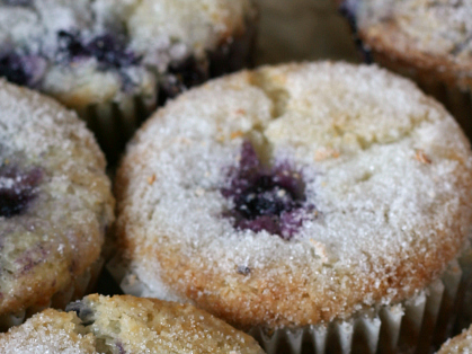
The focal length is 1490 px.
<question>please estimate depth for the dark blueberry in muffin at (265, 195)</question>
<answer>Looks like 11.3 inches.</answer>
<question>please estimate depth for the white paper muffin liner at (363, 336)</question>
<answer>Looks like 11.0 inches.</answer>
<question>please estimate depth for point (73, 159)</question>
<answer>Looks like 11.6 inches.</answer>
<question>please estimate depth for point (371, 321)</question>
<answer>Looks like 10.8 inches.</answer>
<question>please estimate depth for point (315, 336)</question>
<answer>Looks like 10.9 inches.</answer>
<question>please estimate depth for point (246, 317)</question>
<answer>Looks like 10.8 inches.</answer>
